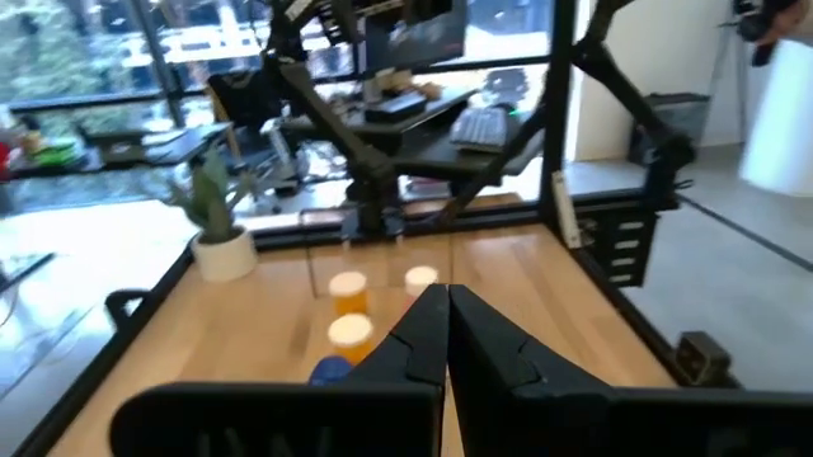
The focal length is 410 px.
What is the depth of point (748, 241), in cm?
220.8
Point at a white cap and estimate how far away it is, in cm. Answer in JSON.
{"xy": [351, 328], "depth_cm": 44.6}
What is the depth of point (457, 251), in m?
0.803
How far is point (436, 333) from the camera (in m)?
0.075
